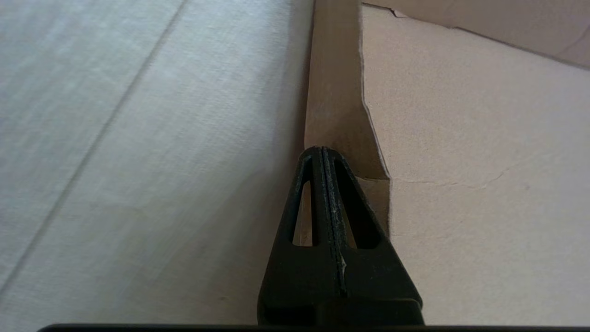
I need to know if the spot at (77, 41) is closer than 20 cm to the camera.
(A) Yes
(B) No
(A)
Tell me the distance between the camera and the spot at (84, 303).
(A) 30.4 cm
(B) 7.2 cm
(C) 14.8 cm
(C)
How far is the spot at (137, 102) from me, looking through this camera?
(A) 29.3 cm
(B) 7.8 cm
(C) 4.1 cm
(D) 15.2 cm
(D)
